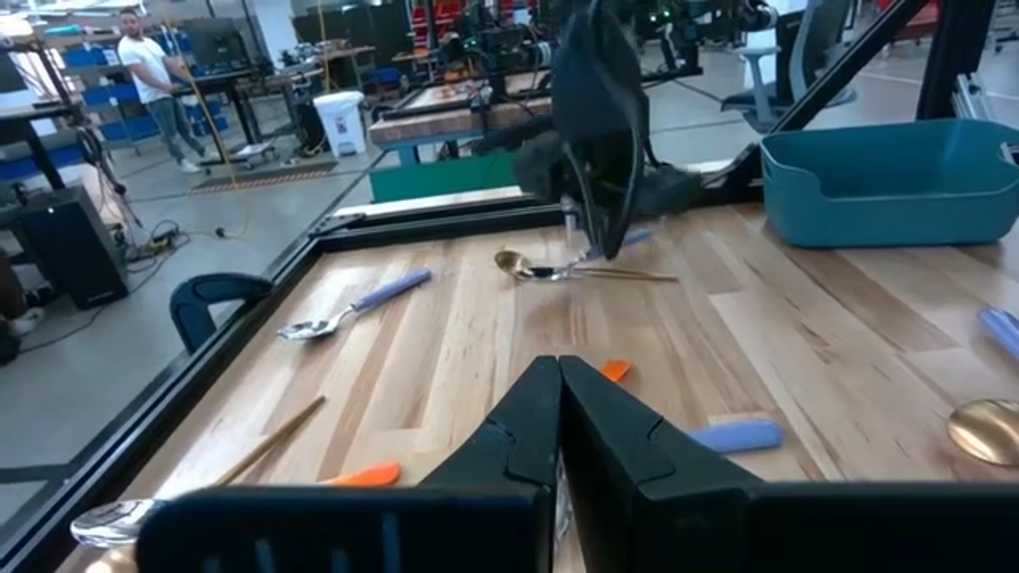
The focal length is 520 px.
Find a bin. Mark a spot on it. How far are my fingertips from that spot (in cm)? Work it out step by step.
Where the fingertips would meet: at (560, 381), depth ≈ 11.0 cm
Bin: at (338, 105), depth ≈ 492.2 cm
Ahead = object depth - fingertip depth = 492.2 - 11.0 = 481.2 cm
Right of the fingertips ≈ -168.4 cm
Down from the fingertips ≈ -179.4 cm
Total distance = √(ahead² + right² + down²) = √(481.2² + (-168.4)² + (-179.4)²) = 540.5 cm
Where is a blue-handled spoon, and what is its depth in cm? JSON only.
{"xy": [312, 328], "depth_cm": 46.1}
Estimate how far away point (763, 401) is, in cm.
31.4
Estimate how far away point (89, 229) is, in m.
2.941
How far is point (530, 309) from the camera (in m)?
0.456
